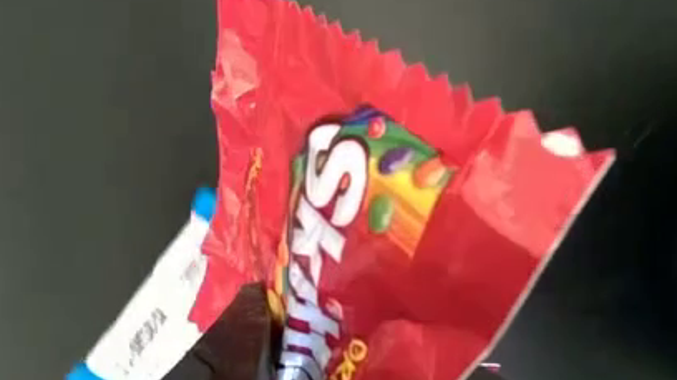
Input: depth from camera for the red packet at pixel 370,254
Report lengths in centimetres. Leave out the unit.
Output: 7.3
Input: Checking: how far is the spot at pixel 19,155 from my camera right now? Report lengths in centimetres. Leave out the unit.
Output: 19.4
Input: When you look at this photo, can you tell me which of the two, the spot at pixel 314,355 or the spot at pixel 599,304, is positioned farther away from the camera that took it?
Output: spot at pixel 599,304
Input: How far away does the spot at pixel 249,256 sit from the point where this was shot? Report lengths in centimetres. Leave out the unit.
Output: 11.4
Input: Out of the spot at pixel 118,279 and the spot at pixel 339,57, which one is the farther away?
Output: spot at pixel 118,279
